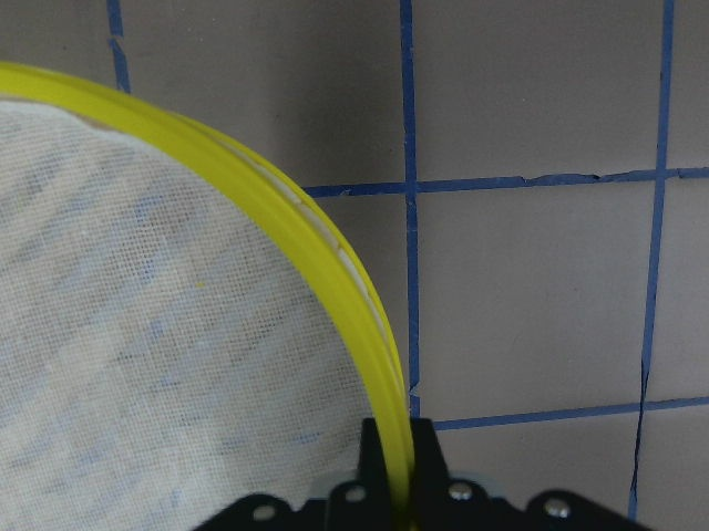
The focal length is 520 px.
depth of pixel (620, 189) (inches) = 18.9
camera proximity pixel (99, 187) vs pixel (542, 330) = pixel (99, 187)
pixel (542, 330) → pixel (468, 269) length (inches) = 3.9
